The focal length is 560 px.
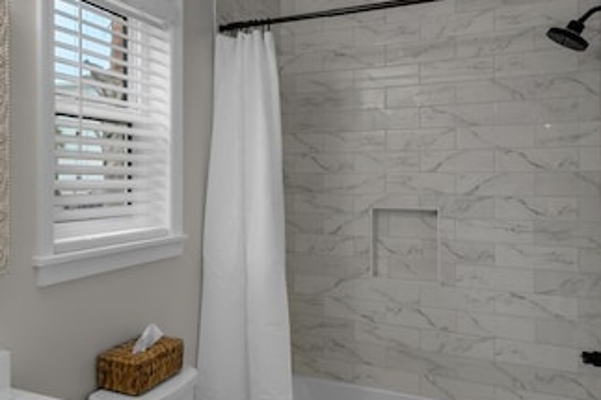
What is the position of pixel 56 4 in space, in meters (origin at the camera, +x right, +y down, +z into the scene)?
(-0.73, -0.59, 1.57)

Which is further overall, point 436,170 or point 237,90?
point 436,170

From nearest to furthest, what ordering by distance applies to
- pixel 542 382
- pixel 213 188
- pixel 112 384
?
pixel 112 384 < pixel 213 188 < pixel 542 382

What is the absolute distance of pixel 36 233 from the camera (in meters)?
1.50

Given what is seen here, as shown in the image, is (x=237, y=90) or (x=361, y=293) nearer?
(x=237, y=90)

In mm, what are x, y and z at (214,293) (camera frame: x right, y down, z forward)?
(-367, 387, 2330)

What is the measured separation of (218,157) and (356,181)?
937 millimetres

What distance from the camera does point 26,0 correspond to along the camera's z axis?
143 centimetres

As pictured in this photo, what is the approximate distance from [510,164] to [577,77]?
1.57ft

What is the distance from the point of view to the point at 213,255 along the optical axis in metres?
2.34

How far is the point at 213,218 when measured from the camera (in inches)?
92.3

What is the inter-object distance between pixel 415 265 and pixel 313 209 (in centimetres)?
61

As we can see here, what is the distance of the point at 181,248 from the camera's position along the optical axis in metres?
2.20

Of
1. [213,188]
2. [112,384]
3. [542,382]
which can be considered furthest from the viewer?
[542,382]

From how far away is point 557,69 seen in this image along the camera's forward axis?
2.67 metres

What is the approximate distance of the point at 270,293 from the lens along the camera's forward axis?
7.70ft

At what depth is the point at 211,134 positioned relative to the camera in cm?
238

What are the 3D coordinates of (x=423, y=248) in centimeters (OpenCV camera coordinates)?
(61, 24, 294)

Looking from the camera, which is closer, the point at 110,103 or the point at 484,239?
the point at 110,103

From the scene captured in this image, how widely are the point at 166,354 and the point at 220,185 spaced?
77 centimetres

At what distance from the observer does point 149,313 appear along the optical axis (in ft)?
6.67

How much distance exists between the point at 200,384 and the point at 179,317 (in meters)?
0.35

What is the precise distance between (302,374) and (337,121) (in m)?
1.42
